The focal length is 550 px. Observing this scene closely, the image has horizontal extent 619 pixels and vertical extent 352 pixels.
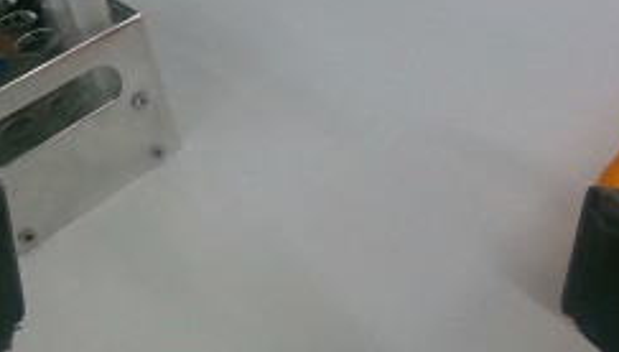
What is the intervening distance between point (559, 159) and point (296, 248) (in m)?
0.118

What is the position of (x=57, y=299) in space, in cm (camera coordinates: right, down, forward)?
(-10.3, 5.0, 21.3)

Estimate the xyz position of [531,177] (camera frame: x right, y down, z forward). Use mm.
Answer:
(91, 1, 241)

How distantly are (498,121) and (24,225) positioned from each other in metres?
0.217

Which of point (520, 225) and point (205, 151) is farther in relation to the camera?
point (205, 151)

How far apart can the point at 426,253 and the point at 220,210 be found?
0.089 metres

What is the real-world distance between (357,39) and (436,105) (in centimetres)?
7.2

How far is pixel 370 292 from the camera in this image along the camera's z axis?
206mm

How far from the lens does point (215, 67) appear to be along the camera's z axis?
0.317 meters

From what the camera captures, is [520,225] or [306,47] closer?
[520,225]

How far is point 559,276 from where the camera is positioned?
20.6 centimetres

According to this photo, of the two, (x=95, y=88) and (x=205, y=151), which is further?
(x=205, y=151)

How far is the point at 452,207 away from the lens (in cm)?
23.2

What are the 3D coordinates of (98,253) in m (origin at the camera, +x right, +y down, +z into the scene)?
(-0.091, 0.033, 0.228)

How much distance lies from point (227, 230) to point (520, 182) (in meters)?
0.124

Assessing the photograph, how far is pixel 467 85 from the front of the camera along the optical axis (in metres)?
0.288

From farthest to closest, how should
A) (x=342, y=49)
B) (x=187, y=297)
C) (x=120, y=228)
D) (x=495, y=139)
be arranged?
(x=342, y=49), (x=495, y=139), (x=120, y=228), (x=187, y=297)

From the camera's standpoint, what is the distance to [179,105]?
0.972ft

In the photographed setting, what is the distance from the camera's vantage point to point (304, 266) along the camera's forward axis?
216 mm

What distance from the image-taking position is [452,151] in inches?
10.04

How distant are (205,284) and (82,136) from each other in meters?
0.082

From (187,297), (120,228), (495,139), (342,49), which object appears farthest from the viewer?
(342,49)

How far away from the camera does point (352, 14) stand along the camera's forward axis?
0.344 meters
